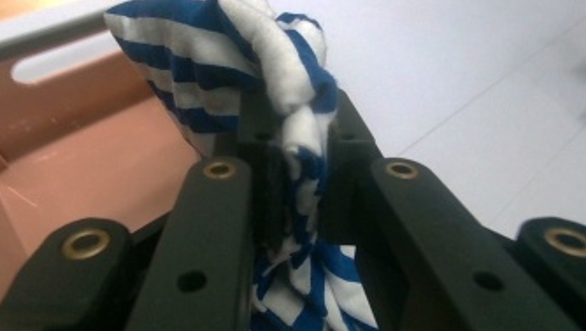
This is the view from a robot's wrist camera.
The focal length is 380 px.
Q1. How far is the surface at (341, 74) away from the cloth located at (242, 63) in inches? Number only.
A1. 11.2

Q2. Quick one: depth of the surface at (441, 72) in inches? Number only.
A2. 16.3

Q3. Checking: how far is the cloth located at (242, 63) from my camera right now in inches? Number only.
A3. 4.2

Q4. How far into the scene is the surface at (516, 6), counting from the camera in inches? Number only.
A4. 20.3

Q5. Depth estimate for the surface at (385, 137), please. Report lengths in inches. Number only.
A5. 14.0

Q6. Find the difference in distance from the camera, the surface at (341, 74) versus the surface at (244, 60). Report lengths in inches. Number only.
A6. 10.7

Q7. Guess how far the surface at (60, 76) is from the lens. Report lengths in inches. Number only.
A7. 9.8

